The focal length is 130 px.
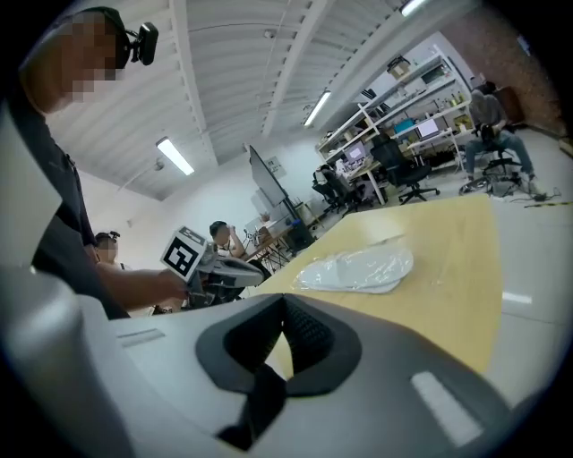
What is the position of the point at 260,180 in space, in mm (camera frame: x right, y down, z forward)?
(-406, -741, 2018)

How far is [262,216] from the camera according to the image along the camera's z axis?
2.38 metres

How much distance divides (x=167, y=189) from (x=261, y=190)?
2.42 metres

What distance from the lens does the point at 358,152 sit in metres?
2.52

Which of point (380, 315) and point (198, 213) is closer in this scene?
point (380, 315)

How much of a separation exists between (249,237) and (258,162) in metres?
0.86

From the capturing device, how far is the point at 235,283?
0.786ft

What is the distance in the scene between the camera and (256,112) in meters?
2.18

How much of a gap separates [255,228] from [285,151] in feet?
8.23

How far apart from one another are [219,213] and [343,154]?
3777 millimetres

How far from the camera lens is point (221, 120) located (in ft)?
6.39

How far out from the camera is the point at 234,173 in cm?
316.6

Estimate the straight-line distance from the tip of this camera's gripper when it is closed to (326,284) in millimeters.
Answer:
233

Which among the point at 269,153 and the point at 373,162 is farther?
the point at 269,153

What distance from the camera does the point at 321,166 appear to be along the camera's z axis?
239.0 cm

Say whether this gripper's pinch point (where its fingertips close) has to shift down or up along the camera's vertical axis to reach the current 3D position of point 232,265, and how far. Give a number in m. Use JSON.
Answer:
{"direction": "down", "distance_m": 0.032}

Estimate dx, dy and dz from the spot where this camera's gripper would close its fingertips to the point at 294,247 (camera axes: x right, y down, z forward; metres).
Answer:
(0.164, 0.338, 2.560)

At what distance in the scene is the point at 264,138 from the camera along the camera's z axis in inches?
130.67

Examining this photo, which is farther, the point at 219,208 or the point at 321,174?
the point at 219,208

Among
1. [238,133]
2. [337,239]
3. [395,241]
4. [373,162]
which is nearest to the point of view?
[395,241]

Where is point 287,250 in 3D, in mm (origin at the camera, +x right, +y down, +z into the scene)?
(36, 517, 2974)

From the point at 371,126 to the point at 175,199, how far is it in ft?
15.36

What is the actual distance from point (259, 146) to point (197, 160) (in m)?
1.60

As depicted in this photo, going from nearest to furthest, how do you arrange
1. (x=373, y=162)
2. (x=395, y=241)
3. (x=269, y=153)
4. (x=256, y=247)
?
(x=395, y=241), (x=256, y=247), (x=373, y=162), (x=269, y=153)

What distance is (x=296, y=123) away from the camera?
361.6cm

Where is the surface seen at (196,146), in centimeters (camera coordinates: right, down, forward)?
(-178.5, -162.6, 216.1)

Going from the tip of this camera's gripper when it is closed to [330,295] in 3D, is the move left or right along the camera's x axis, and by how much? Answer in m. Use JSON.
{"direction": "right", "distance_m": 0.109}
